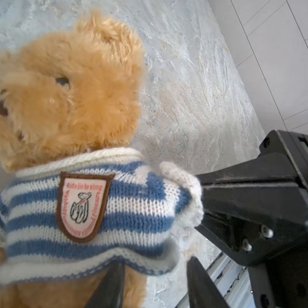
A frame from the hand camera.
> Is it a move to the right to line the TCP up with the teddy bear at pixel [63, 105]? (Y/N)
N
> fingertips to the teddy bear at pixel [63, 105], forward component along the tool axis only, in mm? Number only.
54
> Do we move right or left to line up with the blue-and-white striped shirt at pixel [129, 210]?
left
